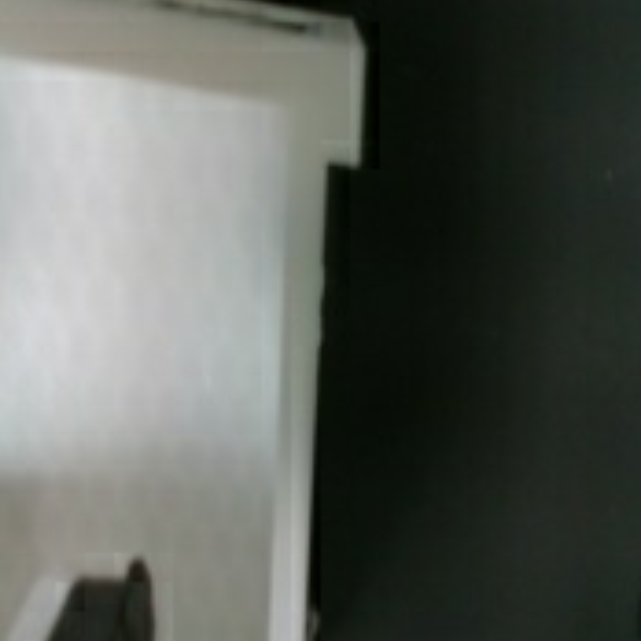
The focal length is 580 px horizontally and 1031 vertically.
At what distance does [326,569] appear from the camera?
127 millimetres

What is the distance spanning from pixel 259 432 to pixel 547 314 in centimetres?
6.0

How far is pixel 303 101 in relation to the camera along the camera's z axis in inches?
2.69

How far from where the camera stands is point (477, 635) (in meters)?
0.130

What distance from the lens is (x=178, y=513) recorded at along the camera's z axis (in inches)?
4.88

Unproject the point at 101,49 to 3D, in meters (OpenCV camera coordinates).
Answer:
(-0.024, -0.017, 0.067)

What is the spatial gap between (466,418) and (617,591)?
0.043m

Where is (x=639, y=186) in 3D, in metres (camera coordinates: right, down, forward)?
(0.062, -0.015, 0.111)

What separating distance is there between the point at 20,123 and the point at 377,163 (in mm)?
66

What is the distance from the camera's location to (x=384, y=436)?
0.121m

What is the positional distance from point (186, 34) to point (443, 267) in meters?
0.064

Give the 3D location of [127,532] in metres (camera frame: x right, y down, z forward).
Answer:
(-0.040, 0.025, 0.125)

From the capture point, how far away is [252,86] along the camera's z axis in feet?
0.222

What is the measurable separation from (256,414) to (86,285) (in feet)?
0.116

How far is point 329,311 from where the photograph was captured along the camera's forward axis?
11.6cm

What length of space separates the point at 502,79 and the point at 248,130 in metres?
0.048

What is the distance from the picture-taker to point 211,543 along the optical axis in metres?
0.125

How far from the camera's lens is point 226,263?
0.114 meters
